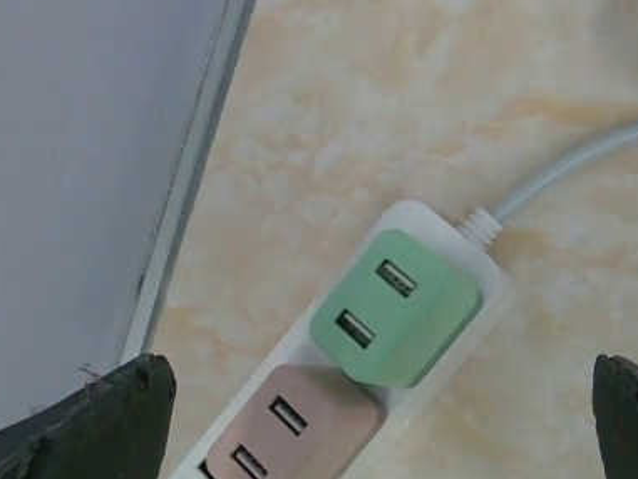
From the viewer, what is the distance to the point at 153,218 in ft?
1.122

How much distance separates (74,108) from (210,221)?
71 mm

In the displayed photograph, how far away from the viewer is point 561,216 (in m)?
0.255

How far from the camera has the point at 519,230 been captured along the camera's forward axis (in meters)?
0.260

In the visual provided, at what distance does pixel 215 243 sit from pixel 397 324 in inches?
5.38

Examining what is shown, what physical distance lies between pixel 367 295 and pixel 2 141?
16.7 centimetres

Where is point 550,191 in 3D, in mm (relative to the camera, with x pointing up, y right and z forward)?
(17, 84, 259)

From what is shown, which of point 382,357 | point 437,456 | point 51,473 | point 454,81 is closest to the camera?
point 51,473

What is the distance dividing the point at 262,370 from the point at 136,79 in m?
0.145

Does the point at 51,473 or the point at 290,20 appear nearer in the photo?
the point at 51,473

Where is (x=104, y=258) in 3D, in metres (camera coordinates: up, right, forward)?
(-0.009, -0.094, 0.329)

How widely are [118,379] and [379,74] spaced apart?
0.200m

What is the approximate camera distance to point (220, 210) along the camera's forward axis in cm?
31.4

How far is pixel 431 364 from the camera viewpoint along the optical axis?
22.0 cm

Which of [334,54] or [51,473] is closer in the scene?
[51,473]

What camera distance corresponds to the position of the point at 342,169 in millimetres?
294

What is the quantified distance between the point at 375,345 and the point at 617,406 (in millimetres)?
77

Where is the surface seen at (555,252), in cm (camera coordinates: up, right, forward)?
(-0.5, 8.5, 25.4)

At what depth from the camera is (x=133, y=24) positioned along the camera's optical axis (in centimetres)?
32.6

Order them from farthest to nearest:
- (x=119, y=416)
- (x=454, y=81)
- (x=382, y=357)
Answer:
(x=454, y=81), (x=382, y=357), (x=119, y=416)

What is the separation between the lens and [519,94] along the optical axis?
27.1 cm

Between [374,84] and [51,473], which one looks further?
[374,84]

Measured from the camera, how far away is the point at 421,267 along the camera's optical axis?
0.636 ft
